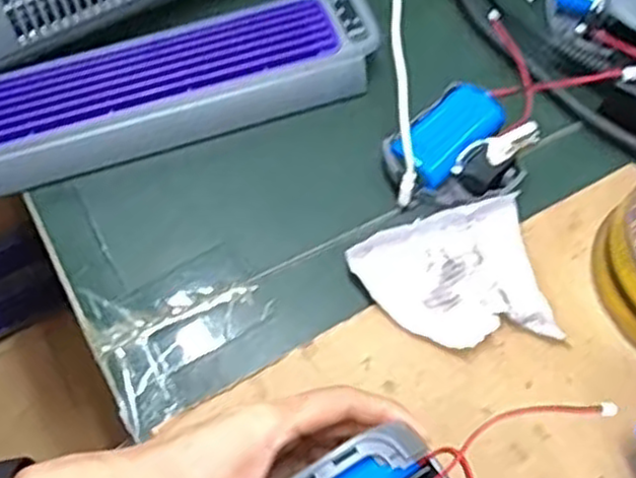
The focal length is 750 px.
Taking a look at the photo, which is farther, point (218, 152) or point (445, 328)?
point (218, 152)

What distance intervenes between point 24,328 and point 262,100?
74.7 centimetres

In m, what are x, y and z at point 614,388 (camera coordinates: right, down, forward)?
(0.154, 0.079, 0.402)

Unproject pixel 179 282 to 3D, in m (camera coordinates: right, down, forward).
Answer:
(-0.081, 0.026, 0.426)

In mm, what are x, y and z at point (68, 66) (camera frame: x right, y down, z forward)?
(-155, -106, 458)

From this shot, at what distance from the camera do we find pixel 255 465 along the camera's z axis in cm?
31.1

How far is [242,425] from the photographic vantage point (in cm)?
31.5

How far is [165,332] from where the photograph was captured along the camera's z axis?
0.41 metres

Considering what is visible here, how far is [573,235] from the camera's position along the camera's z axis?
17.61 inches

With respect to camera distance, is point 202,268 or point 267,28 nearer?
point 202,268

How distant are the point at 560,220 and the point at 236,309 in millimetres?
196

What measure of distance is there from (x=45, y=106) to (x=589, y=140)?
33.7cm

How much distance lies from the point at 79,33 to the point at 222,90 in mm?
102

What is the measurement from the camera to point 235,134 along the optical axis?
476 millimetres

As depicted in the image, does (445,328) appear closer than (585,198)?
Yes

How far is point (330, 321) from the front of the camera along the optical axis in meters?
0.42

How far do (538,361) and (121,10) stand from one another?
1.087ft

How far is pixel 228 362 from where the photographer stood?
400mm

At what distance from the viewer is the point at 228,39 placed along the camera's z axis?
1.572 ft

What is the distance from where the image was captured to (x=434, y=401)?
0.40 metres

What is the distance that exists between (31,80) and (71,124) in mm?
39
